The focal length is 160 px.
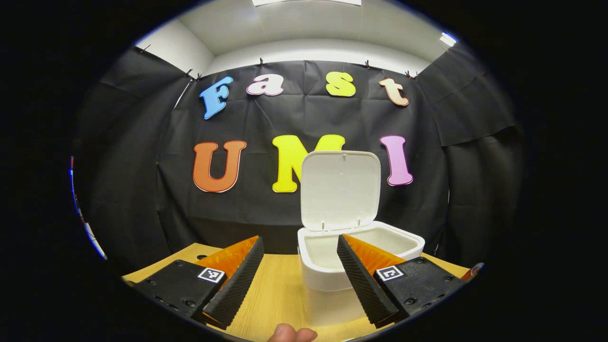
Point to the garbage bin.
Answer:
[332, 266]

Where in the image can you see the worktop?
(280, 294)

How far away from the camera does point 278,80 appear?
2.433 feet

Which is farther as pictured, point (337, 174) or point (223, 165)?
point (223, 165)

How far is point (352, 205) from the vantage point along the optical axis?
1.036ft

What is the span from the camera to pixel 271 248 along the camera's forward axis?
0.590 meters

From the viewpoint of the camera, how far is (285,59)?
0.766m

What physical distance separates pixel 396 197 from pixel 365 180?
487 millimetres

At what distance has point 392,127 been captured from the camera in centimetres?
70.9

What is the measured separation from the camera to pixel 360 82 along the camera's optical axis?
77.9 centimetres

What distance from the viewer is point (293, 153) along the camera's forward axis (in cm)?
67.6

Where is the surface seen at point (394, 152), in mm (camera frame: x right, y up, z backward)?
(469, 126, -664)

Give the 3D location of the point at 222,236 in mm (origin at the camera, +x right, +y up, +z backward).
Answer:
(-376, -334, -585)

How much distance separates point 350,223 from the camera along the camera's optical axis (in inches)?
12.48

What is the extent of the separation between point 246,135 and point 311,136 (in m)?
0.323

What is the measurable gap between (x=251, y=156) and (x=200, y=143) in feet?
1.061

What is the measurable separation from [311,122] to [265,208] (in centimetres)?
51.8

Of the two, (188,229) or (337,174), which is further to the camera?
(188,229)

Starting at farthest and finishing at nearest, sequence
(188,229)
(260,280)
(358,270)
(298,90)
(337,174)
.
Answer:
(298,90) > (188,229) > (260,280) > (337,174) > (358,270)
